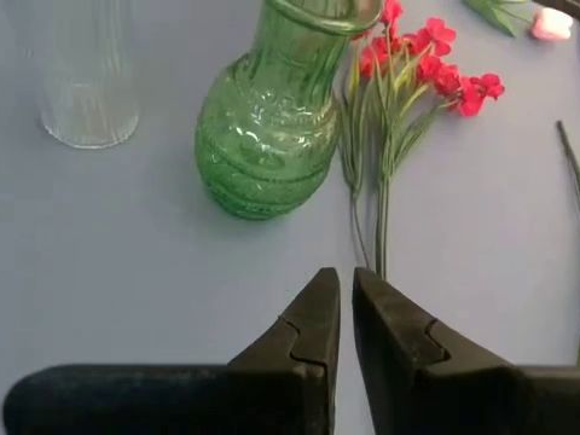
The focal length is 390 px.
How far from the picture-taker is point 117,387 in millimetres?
34

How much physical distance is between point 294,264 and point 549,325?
0.614 feet

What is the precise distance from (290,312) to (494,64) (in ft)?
1.461

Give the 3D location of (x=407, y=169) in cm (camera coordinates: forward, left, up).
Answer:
(29.8, -9.2, 3.7)

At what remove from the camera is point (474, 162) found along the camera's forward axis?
0.324 meters

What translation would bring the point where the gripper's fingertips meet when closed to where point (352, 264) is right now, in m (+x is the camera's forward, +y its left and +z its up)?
(0.136, -0.023, -0.010)

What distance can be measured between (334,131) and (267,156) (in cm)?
3.7

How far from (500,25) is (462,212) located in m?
0.307

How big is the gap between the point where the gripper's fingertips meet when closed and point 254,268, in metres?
0.123

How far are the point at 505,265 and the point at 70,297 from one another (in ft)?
0.913

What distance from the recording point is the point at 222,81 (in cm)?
18.3

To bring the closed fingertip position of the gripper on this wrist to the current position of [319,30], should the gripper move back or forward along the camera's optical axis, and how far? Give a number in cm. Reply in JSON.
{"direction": "forward", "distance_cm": 2.6}

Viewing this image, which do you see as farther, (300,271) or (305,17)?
(300,271)

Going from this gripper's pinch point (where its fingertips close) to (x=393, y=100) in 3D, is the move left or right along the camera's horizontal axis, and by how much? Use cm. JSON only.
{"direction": "right", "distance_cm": 6.5}

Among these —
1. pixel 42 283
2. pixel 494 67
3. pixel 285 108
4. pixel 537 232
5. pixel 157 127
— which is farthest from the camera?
pixel 494 67

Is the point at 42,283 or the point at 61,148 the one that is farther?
the point at 61,148

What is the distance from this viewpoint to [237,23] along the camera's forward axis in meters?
0.328

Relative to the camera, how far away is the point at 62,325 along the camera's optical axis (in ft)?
0.609

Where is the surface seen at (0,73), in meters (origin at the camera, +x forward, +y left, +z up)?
(0.244, 0.176, 0.088)

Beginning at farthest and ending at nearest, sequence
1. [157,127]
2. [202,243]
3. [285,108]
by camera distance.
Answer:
[157,127] → [202,243] → [285,108]

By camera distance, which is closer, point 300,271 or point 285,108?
point 285,108

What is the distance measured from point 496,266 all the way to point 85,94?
28.2 cm

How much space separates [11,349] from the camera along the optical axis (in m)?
0.176

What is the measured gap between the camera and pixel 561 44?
488 millimetres

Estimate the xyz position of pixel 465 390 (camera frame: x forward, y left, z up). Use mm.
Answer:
(44, -21, -20)

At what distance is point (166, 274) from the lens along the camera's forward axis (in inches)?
8.28

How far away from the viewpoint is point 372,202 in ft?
0.895
